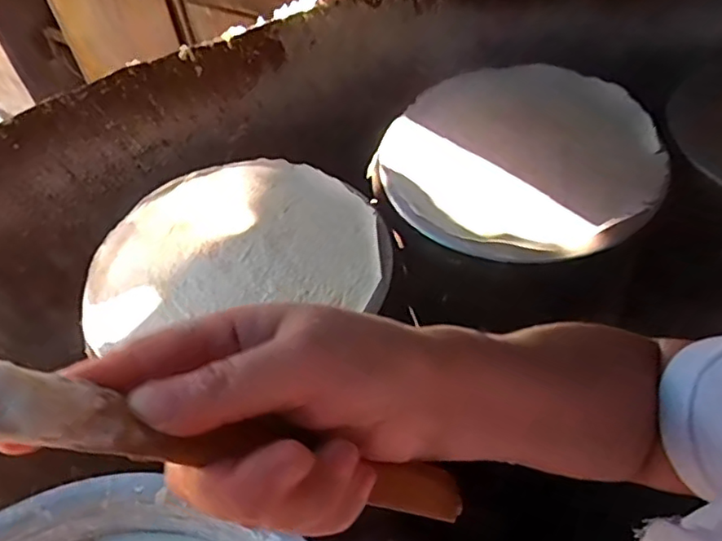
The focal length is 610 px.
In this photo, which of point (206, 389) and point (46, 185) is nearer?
point (206, 389)

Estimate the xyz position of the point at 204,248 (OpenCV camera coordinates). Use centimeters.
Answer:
(-20.4, -2.8, 78.9)

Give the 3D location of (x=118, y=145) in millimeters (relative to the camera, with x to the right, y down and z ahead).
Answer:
(-382, -197, 958)

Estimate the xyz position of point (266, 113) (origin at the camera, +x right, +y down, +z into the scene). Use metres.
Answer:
(-0.165, -0.272, 1.055)

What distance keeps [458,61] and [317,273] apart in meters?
0.664

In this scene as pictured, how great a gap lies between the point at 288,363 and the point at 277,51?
884mm

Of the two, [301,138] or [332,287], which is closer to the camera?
[332,287]

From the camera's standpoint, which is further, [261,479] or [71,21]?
[71,21]

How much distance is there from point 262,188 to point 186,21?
131.4 cm

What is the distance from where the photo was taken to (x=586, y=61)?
1.161m

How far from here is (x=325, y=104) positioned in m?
1.110

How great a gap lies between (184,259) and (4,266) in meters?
0.351

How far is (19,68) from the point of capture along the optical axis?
96.22 inches

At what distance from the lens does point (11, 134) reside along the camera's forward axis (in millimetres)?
827

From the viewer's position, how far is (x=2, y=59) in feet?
7.935

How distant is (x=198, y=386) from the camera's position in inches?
7.49

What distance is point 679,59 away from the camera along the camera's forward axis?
3.546ft

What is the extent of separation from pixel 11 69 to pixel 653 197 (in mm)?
2558

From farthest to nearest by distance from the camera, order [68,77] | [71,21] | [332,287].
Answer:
[68,77], [71,21], [332,287]

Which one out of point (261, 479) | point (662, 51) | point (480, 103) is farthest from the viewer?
point (662, 51)

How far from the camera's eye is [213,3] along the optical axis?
1.808 meters

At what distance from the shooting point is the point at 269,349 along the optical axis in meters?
0.200

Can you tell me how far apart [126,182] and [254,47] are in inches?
12.02
